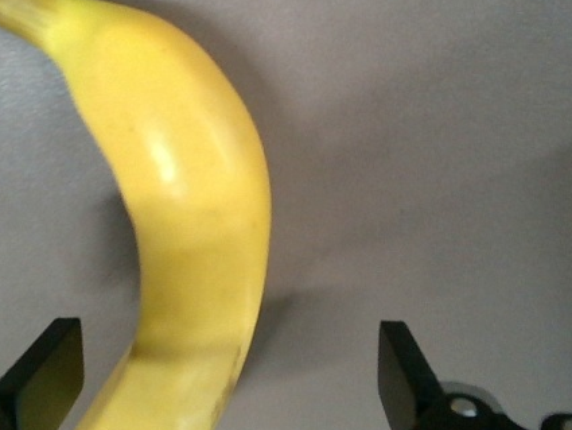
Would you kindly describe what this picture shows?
A curved yellow banana lies on a plain grey surface, partly cut off by the left and bottom edges of the picture.

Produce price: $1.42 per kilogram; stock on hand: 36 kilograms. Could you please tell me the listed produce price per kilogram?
The listed produce price is $1.42 per kilogram.

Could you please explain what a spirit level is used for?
A spirit level is used to check whether a surface is perfectly horizontal or vertical.

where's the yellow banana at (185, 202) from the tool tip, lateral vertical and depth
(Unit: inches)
Estimate: 0.4 inches to the left, 2.1 inches up and 1.2 inches back.

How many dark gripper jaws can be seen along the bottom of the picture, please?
Two

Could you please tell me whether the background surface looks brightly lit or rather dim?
Rather dim, with soft shadows

